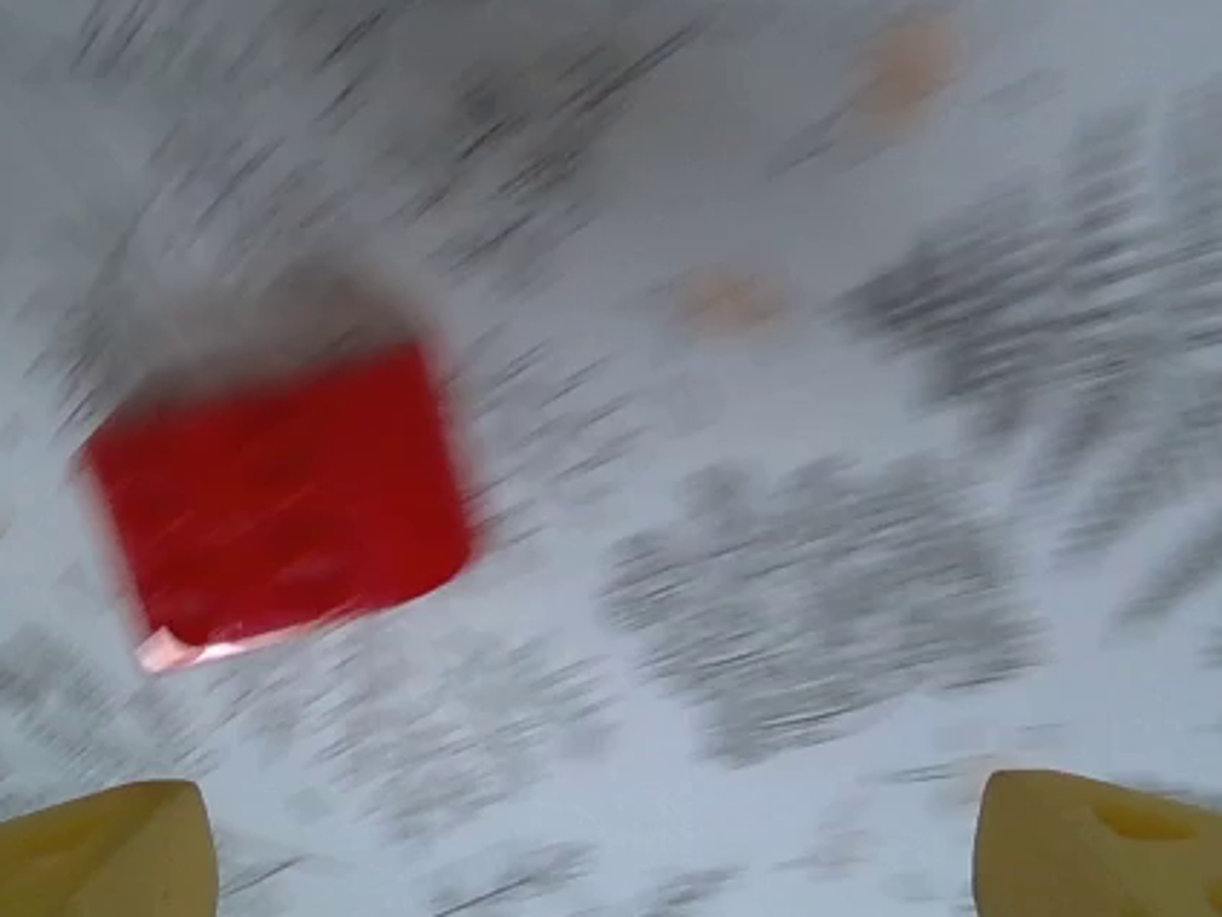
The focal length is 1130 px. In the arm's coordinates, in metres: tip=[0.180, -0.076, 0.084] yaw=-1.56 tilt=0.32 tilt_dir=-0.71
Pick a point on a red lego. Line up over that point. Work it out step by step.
Red lego: at (286, 506)
Where the gripper would land: (479, 538)
Gap right in the picture ~ -0.026 m
Gap up in the picture ~ 0.012 m
Picture right, in the arm's axes = (cos(yaw), sin(yaw)) = (cos(-1.56), sin(-1.56)) = (0.011, -1.000)
Picture up, in the arm's axes = (-sin(yaw), cos(yaw)) = (1.000, 0.011)
Move = gap right * picture right + gap up * picture up = -0.026 * (0.011, -1.000) + 0.012 * (1.000, 0.011) = (0.012, 0.026) m
New position = tip + move = (0.180, -0.076) + (0.012, 0.026) = (0.192, -0.050) m
Length of the move = sqrt(0.012**2 + 0.026**2) = 0.029 m
Lined up already (within 0.02 m)? 0.029 >= 0.02, so no
